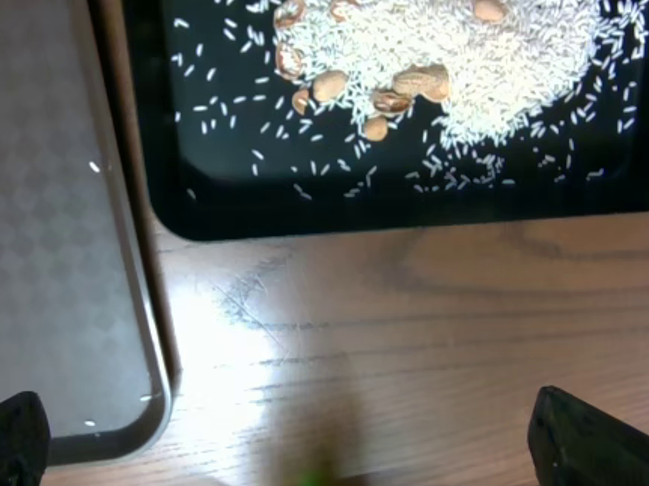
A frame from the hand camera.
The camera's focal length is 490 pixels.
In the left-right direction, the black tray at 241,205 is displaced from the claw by 0.9 inches left.
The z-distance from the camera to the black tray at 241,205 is 10.8 inches.
